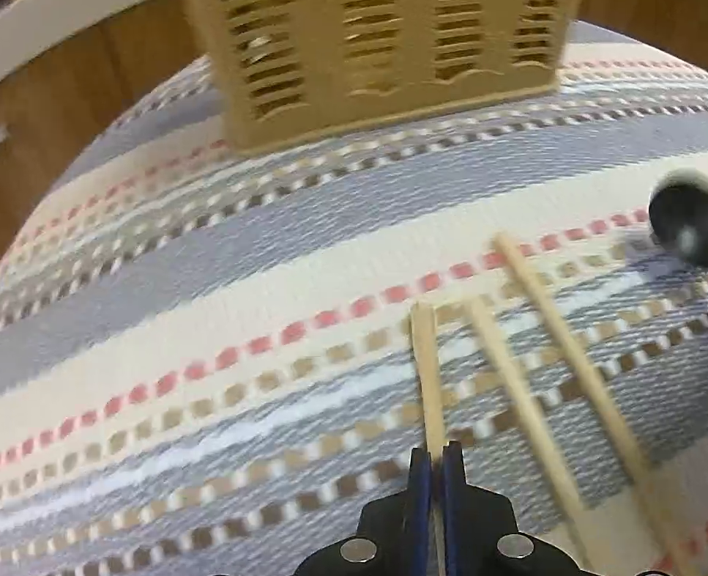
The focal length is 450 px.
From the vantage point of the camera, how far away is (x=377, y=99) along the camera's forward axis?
8.00 inches

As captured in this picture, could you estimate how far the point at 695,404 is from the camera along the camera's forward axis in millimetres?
122

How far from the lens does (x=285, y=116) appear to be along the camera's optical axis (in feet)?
0.66

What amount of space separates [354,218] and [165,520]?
5.26 inches

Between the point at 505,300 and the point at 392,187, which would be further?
the point at 392,187

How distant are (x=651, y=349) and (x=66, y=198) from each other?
0.30 metres

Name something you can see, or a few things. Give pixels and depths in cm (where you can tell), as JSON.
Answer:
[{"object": "striped woven mat", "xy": [204, 305], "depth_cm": 16.9}, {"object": "white countertop", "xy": [36, 41]}, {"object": "wooden chopstick", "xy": [429, 371], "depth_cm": 14.2}]

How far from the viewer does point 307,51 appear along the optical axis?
17.6 centimetres

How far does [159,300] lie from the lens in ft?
0.57

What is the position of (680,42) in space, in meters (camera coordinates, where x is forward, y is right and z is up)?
(0.394, 0.381, 0.332)

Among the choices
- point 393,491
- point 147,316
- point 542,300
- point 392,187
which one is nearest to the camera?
point 393,491

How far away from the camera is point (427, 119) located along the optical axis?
0.707 ft

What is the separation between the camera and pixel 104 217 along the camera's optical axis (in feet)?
0.69

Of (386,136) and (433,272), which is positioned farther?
(386,136)

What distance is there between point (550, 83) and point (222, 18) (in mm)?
176

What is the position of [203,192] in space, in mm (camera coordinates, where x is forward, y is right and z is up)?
(205, -73, 47)

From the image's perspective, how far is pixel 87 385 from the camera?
0.16 meters

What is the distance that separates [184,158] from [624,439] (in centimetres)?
23.8
